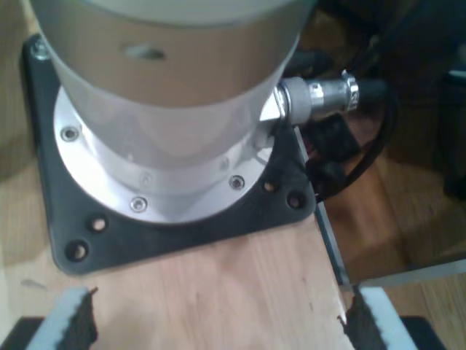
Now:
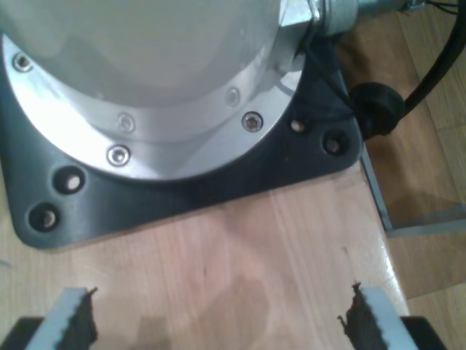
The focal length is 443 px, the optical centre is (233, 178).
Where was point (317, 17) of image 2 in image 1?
[283, 115]
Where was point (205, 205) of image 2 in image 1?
[200, 244]
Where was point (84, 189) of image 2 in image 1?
[108, 230]
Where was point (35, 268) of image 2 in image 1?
[66, 291]
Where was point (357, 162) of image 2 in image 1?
[312, 214]
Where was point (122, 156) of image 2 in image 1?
[141, 205]
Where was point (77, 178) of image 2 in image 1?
[103, 221]
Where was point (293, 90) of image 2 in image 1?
[266, 161]
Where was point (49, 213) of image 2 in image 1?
[80, 247]
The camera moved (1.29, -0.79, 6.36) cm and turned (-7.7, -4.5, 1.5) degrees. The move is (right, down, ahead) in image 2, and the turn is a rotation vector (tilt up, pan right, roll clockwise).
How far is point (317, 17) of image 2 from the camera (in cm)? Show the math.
In image 1: (283, 115)
Lens distortion: small
Without the rotation = (283, 115) rotated by (7.7, 4.5, -1.5) degrees = (318, 50)
Disparity in y = 50 - 17 = 33 px
Pixels from centre = 50 - 178 = -128 px
Depth = (focal length × move down - pixels from centre × move ahead) / disparity = (443 × (-0.79) - (-128) × 6.36) / 33 = (-349.97 - (-814.08)) / 33 = 464.11 / 33 = 14.1 cm
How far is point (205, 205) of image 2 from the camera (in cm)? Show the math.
In image 1: (200, 244)
Lens distortion: small
Without the rotation = (200, 244) rotated by (7.7, 4.5, -1.5) degrees = (236, 184)
Disparity in x = 236 - 205 = 31 px
Pixels from centre = 236 - 233 = 3 px
Depth = (focal length × move right - pixels from centre × move ahead) / disparity = (443 × 1.29 - 3 × 6.36) / 31 = (571.47 - 19.08) / 31 = 552.39 / 31 = 17.8 cm
